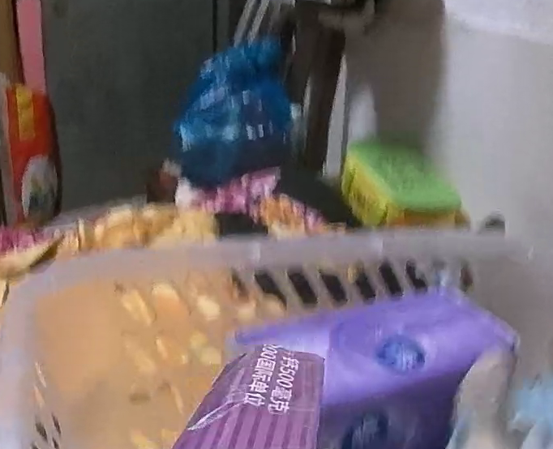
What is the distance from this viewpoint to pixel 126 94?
8.520 feet

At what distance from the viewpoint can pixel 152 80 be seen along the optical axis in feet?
8.624

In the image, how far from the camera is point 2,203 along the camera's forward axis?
236.8 centimetres

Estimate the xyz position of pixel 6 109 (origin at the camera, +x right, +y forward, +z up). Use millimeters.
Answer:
(-1079, 2272, 505)

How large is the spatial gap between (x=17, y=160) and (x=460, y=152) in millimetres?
1826

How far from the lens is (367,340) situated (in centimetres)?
25.2

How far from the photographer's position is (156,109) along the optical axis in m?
2.669

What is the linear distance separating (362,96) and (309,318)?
54.89 inches

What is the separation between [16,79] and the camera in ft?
7.755

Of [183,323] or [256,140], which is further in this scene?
[256,140]

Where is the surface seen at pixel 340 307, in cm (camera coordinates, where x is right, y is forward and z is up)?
(3.2, 30.2, -4.1)

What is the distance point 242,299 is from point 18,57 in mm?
2440

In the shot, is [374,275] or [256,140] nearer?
[374,275]

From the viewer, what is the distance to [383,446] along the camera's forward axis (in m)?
0.227

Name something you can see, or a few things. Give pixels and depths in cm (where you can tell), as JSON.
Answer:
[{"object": "translucent slotted plastic basket", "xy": [109, 339], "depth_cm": 26.1}, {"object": "purple box", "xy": [246, 444]}, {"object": "soft purple pack", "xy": [400, 371], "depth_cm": 23.5}]

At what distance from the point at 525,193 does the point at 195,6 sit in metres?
1.953

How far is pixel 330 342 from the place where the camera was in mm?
250

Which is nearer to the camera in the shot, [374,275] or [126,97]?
[374,275]
